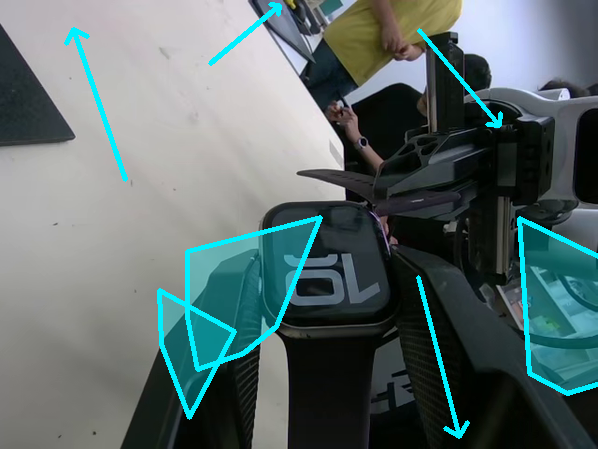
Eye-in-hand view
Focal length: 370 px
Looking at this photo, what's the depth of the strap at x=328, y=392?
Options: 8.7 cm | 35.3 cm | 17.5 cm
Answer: 8.7 cm
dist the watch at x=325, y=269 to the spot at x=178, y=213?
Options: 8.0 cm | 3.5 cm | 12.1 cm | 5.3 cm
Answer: 12.1 cm
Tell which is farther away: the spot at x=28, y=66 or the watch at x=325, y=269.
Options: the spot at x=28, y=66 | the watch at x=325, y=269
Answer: the spot at x=28, y=66
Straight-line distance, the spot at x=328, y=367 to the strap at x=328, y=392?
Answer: 0.6 cm
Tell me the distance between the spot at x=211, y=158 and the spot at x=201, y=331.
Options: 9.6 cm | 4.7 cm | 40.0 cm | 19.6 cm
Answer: 19.6 cm
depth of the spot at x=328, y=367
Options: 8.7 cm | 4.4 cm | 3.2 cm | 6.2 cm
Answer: 8.7 cm
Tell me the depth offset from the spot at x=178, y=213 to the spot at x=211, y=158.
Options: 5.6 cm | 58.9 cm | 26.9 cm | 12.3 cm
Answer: 5.6 cm
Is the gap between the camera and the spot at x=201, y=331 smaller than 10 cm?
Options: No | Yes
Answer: Yes
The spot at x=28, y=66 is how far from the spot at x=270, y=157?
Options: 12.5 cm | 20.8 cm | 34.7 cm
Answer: 20.8 cm
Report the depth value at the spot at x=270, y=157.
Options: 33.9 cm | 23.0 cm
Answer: 33.9 cm
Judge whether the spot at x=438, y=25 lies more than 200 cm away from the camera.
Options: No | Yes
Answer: No
